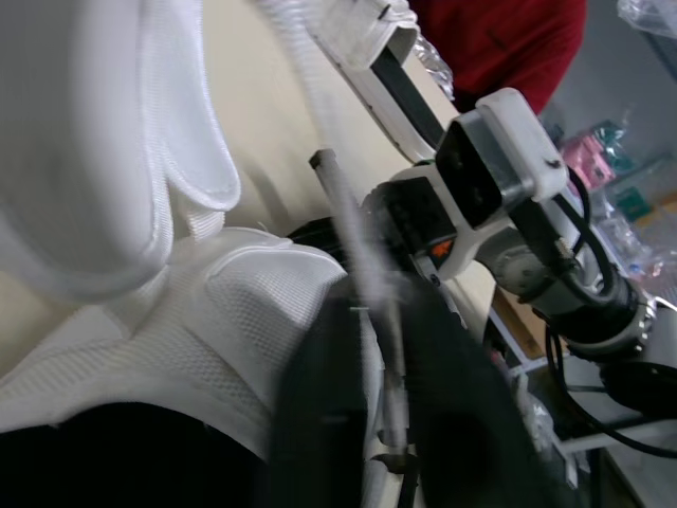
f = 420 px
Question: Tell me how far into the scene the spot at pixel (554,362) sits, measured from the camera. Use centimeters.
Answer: 33.7 centimeters

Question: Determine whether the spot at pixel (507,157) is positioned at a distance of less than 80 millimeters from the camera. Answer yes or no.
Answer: no

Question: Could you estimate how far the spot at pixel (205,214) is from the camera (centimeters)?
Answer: 13.8 centimeters

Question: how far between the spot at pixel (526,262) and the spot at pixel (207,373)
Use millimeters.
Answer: 242 millimeters

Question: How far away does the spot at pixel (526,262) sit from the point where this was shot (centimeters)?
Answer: 27.4 centimeters

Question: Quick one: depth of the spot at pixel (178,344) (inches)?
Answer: 3.5 inches

